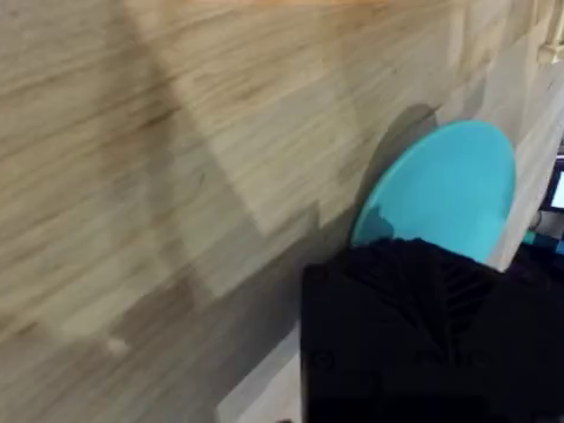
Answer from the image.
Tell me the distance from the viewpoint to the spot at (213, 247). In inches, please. Roughly 4.9 inches.
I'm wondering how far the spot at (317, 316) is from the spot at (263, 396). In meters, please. Roughly 0.058 meters.
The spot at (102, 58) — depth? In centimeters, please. Roughly 8.3 centimeters.
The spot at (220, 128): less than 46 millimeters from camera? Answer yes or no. No.
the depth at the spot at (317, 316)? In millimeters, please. Roughly 138 millimeters.
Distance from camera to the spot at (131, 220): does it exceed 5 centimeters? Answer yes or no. Yes.
